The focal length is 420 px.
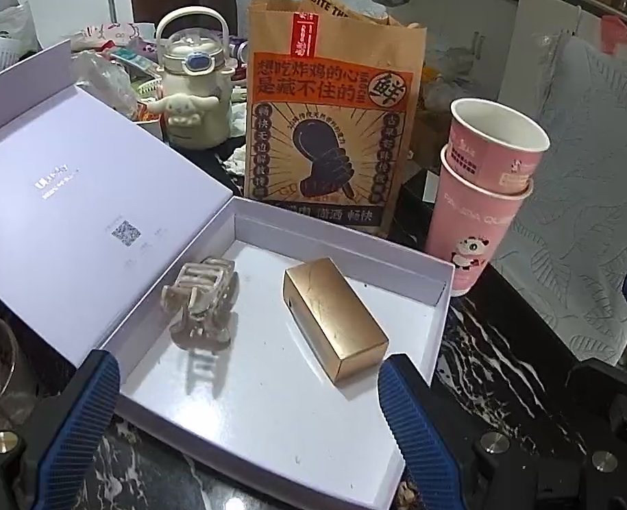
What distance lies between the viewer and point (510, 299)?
0.41m

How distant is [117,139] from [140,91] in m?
0.36

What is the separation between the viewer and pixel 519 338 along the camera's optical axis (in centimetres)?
37.8

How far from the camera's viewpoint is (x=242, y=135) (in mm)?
599

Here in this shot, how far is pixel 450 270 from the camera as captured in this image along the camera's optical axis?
35.9 cm

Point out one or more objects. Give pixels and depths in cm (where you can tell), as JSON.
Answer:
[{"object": "gold case", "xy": [333, 326], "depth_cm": 32.1}, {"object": "open box", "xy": [443, 292]}, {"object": "hair clip", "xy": [203, 306], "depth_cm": 29.9}]

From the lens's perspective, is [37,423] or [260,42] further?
[260,42]

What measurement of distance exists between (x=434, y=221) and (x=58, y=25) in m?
0.91

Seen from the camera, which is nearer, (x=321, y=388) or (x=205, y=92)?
(x=321, y=388)

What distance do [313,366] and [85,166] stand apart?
0.27 meters

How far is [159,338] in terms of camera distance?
0.34m

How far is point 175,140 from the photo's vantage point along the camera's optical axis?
0.54 metres

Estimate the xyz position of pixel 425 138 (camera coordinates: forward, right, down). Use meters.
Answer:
(1.861, 0.531, -0.532)

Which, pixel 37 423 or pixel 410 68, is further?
pixel 410 68

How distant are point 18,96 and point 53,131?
0.179ft

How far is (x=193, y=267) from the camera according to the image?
13.03 inches

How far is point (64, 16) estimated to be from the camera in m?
0.72

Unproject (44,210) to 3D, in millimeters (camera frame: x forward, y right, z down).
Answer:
(290, -216, -36)
